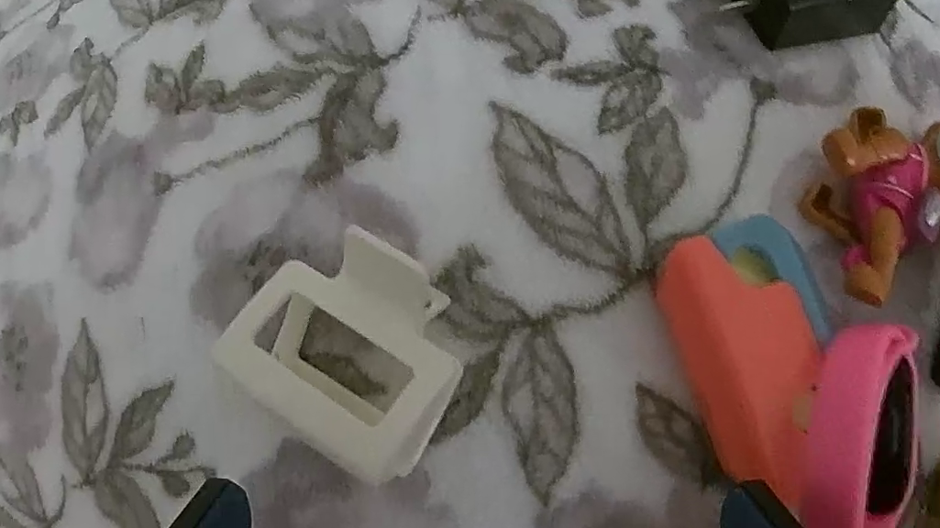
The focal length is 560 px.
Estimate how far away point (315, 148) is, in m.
0.16
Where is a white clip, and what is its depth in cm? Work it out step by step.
Position in the image: (384, 295)
Opposite edges: (294, 428), (425, 271)
Apparent size = √((425 - 294)² + (428 - 271)²) = 204 px
Physical size ≈ 4.5 cm
Distance = focal length · physical size / apparent size = 560 · 4.5 / 204 = 12.4 cm
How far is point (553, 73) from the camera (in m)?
0.16
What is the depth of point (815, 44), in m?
0.15
